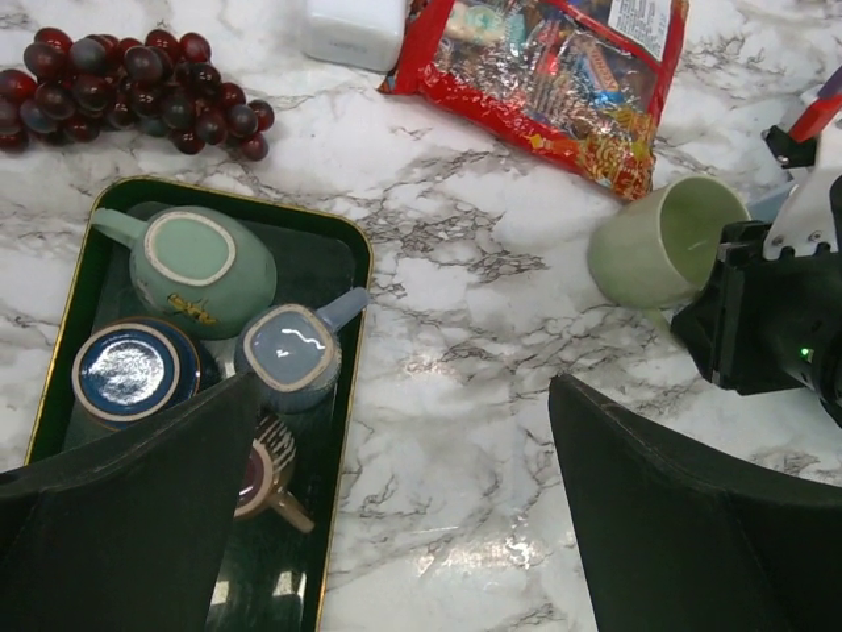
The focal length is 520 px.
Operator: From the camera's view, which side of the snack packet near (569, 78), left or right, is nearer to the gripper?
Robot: Left
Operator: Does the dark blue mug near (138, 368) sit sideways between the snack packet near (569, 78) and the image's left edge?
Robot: Yes
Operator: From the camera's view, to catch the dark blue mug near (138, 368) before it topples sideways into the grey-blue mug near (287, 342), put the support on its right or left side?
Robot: Right
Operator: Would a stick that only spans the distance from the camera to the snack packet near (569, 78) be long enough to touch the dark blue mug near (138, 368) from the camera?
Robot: Yes
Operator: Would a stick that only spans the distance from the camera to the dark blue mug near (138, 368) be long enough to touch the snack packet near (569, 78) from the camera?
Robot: No
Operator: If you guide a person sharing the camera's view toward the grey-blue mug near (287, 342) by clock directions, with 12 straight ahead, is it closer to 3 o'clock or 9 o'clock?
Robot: 9 o'clock
